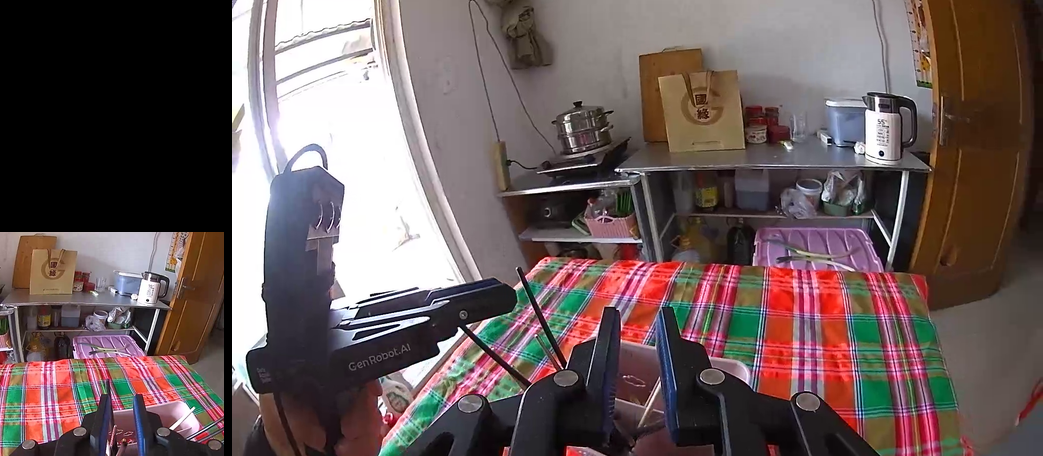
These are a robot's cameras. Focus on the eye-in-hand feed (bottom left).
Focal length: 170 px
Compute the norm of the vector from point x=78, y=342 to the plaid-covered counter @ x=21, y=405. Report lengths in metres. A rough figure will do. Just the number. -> 1.0
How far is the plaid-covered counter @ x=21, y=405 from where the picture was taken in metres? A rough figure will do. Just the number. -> 0.3
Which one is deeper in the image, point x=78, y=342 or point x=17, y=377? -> point x=78, y=342
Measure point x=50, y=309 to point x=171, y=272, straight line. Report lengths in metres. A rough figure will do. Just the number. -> 1.3
